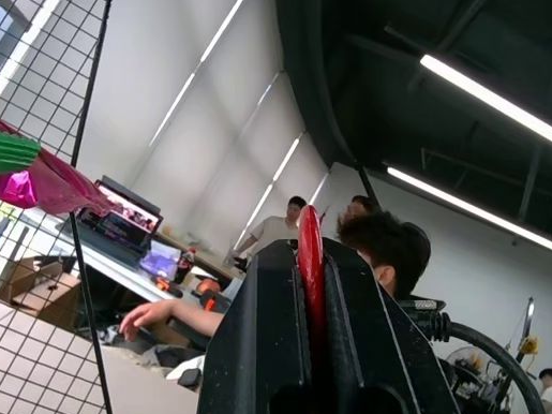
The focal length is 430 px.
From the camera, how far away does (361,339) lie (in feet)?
0.203

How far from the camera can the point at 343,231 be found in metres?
1.004

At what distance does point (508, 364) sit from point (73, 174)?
0.203 metres

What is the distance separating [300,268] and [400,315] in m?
0.019

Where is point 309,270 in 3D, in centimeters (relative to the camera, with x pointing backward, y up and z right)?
(-7.8, -1.2, 0.6)

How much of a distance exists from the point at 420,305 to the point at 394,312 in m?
0.109

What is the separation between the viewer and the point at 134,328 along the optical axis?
1044 millimetres

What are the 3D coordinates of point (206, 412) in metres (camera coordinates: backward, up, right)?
(-0.058, -0.029, -0.010)

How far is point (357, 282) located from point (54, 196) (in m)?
0.113

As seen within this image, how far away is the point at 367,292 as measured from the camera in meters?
0.070

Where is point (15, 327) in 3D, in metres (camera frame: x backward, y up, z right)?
(-0.436, -0.129, -0.278)

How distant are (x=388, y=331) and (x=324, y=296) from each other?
0.047ft

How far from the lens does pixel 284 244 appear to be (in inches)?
3.40

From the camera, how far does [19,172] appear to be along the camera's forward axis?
12.9 centimetres

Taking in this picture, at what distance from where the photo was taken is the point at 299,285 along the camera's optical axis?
0.072 metres

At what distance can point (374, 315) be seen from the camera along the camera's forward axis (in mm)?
65

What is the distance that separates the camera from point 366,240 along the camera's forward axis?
959 mm
